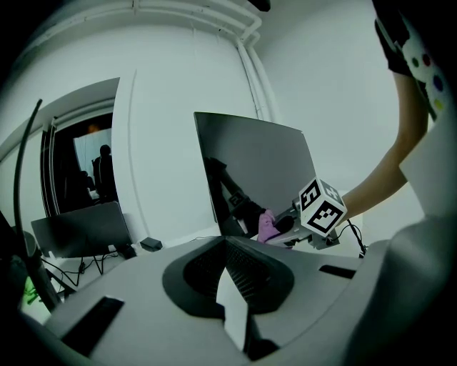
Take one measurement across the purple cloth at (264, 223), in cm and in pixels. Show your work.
Actual size: about 6.6 cm
Edges: (261, 214), (269, 238)
Apparent size = sqrt((269 - 261)^2 + (238 - 214)^2) = 25 px
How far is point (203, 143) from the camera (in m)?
0.261
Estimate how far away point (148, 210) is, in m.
0.502
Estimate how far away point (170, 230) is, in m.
0.552
